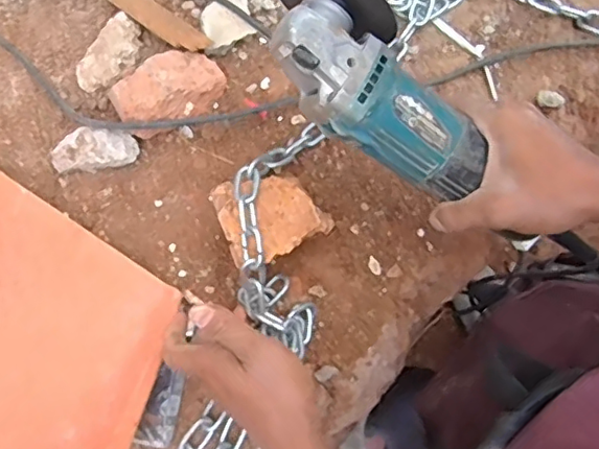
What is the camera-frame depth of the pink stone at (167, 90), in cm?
59.3
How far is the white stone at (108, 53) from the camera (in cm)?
61.5
